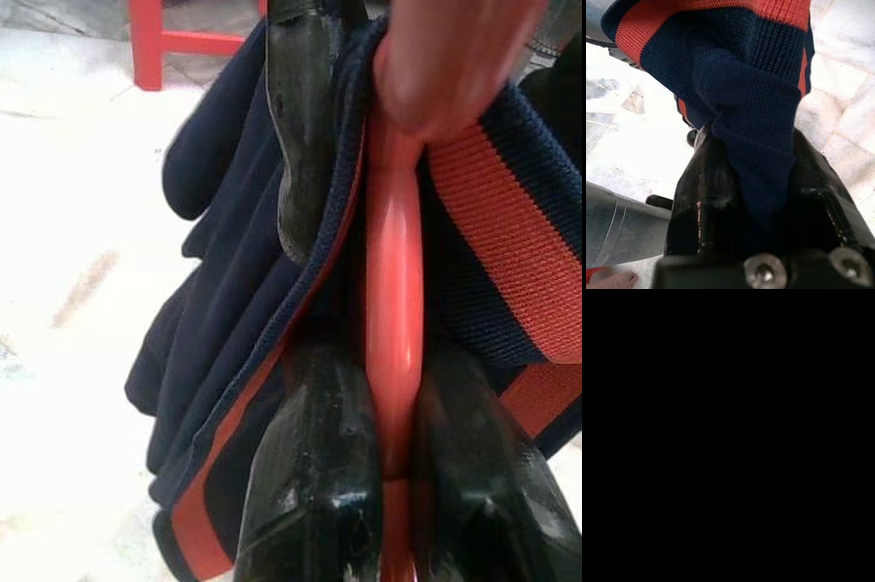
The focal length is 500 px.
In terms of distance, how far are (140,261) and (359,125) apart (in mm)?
874

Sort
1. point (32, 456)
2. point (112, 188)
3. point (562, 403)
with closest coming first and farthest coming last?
point (562, 403)
point (32, 456)
point (112, 188)

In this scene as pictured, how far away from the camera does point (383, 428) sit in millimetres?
69

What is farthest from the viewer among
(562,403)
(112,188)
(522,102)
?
(112,188)

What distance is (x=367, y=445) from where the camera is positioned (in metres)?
0.060

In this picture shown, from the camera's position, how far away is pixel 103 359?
813 mm

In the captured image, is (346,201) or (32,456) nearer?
(346,201)

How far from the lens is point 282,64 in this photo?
0.075m

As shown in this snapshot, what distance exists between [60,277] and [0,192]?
212 millimetres

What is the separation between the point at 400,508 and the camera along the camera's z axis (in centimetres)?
7.1

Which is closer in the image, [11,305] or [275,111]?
[275,111]

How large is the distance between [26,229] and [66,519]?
49.0cm

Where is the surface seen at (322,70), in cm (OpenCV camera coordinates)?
(0.5, -3.2, 7.2)

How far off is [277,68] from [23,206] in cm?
97.7

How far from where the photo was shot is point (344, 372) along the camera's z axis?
0.232ft

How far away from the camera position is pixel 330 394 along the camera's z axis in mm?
66

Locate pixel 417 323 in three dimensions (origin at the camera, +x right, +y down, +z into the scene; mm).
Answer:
(18, 4, 68)

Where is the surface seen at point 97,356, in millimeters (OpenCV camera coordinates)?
(-305, 103, 815)

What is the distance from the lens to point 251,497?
6.3cm

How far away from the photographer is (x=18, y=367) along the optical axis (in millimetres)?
795

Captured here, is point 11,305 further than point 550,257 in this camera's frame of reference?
Yes

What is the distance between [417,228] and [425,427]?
27 millimetres

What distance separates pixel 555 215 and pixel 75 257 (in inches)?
36.14
